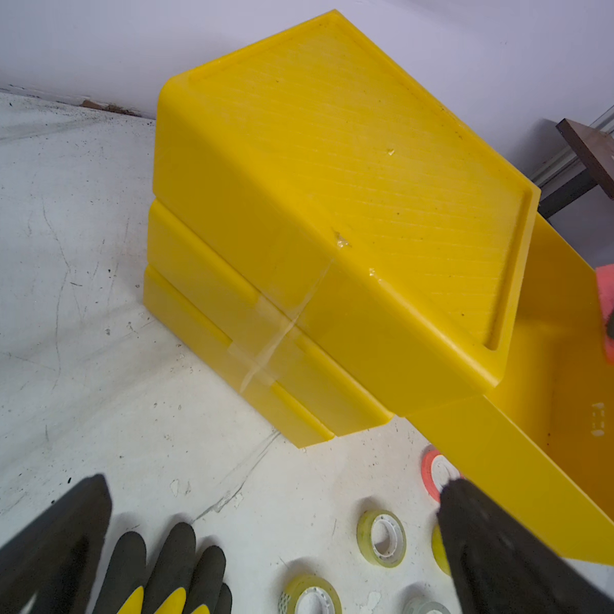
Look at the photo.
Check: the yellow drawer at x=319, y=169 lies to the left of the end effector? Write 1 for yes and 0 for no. 0
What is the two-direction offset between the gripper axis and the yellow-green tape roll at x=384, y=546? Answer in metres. 0.100 metres right and 0.252 metres down
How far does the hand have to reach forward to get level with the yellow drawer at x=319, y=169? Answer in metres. 0.126 metres
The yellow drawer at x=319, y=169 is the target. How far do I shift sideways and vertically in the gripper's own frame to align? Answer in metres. 0.021 metres right and 0.065 metres up
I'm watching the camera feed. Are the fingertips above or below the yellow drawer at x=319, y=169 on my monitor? below
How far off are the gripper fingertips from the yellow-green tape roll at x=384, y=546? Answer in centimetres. 30.0 centimetres
